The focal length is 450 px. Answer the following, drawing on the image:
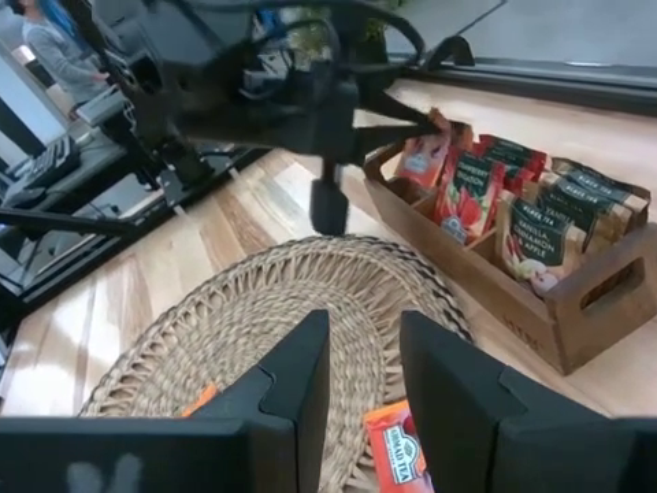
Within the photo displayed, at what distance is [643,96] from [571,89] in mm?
72

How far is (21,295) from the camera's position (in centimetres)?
69.6

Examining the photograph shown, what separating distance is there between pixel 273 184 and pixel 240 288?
0.704 feet

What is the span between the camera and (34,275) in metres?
0.742

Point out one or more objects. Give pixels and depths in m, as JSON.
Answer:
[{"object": "wooden tray", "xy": [568, 308], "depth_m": 0.223}]

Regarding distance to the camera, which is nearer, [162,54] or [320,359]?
[320,359]

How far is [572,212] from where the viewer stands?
0.781 feet

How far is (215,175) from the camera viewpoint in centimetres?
71.0

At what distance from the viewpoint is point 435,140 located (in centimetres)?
37.0

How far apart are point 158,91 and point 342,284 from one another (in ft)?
0.696

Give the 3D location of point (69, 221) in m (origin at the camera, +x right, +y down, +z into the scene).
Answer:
(-0.393, -0.038, 0.665)

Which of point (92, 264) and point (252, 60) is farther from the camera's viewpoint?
point (92, 264)

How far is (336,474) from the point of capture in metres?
0.261

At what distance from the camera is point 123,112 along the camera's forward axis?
98.8 centimetres

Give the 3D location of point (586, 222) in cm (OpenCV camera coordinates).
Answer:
(13.3, -1.2, 23.0)

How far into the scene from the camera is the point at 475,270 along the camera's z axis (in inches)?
11.16

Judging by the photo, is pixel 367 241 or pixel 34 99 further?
pixel 34 99

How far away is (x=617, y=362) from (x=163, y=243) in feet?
1.909
